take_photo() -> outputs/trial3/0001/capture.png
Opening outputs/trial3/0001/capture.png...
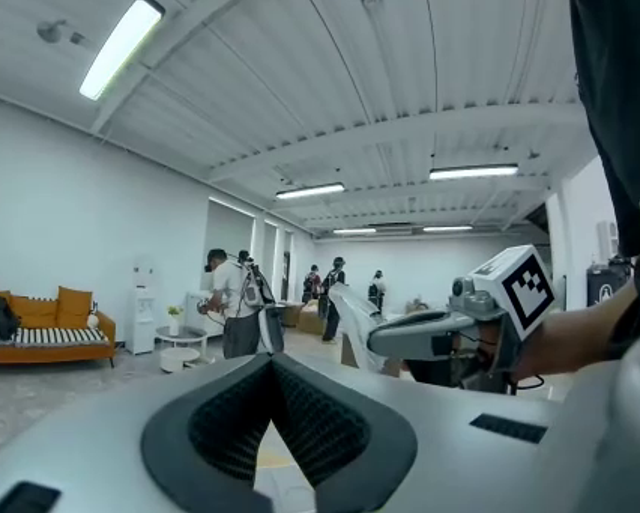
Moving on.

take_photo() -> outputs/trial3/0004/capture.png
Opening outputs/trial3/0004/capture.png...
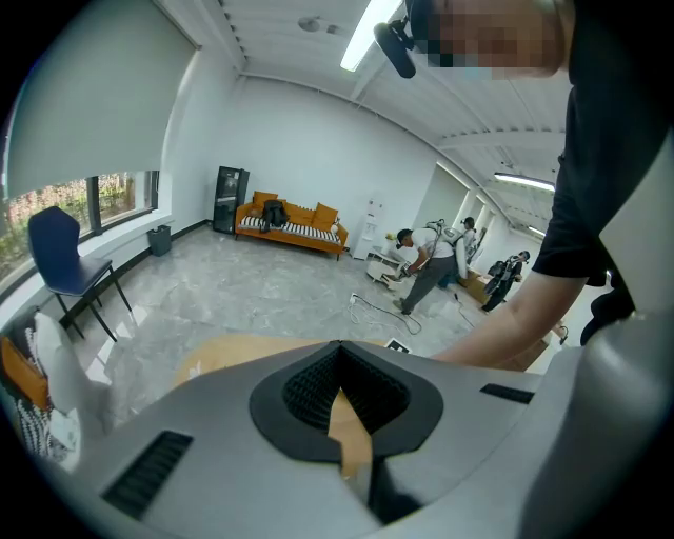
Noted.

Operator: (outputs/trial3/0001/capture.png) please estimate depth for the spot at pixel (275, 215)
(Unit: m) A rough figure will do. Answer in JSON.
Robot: {"estimate_m": 5.5}
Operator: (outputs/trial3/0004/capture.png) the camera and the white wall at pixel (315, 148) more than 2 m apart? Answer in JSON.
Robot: {"estimate": true}
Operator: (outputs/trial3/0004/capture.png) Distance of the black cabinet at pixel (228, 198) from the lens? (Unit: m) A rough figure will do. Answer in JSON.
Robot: {"estimate_m": 2.2}
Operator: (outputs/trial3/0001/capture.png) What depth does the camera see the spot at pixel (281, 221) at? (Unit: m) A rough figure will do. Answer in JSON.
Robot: {"estimate_m": 5.6}
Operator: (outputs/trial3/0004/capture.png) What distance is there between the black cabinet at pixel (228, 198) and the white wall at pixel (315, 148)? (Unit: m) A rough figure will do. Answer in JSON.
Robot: {"estimate_m": 1.7}
